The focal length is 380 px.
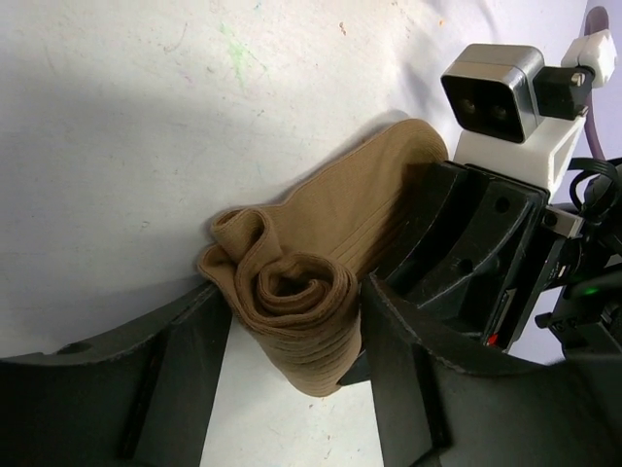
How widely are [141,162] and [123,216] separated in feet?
0.057

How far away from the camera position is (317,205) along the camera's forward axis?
179mm

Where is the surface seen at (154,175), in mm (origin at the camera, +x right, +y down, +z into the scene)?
(-50, -19, 121)

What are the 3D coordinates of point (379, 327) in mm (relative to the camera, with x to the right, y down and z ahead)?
(20, 26, 109)

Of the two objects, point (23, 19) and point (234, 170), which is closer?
point (23, 19)

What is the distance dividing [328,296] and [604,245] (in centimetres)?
18.1

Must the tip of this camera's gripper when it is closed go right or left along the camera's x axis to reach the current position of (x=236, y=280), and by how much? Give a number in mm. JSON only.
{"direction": "left", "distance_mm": 20}

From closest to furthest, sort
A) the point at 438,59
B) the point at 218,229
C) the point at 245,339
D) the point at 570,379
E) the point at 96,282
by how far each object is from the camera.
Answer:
1. the point at 570,379
2. the point at 96,282
3. the point at 218,229
4. the point at 245,339
5. the point at 438,59

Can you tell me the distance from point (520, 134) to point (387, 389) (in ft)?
0.464

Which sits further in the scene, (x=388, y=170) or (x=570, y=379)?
(x=388, y=170)

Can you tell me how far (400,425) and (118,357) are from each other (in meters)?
0.061

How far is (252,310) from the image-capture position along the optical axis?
0.134 metres

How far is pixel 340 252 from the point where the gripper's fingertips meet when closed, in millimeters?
54

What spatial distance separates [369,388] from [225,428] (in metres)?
0.139

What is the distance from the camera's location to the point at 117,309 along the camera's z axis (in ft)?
0.398

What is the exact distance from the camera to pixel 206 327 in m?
0.116

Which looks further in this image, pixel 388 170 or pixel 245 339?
pixel 388 170

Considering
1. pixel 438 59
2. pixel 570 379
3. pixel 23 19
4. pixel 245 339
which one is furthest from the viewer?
pixel 438 59

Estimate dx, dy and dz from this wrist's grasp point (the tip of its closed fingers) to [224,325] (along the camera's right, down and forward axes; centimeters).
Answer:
(-2.6, 1.5, -0.9)

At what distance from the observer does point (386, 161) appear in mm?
209

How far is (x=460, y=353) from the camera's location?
0.244ft

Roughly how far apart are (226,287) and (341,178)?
0.275 feet

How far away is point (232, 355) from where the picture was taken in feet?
0.542

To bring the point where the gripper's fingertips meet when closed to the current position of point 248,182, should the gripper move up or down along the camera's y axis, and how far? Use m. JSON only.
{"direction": "up", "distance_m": 0.039}

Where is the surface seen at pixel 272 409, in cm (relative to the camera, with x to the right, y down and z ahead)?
(-1.9, 9.0, 19.6)

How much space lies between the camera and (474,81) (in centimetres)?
17.0

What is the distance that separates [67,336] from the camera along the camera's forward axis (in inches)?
4.38
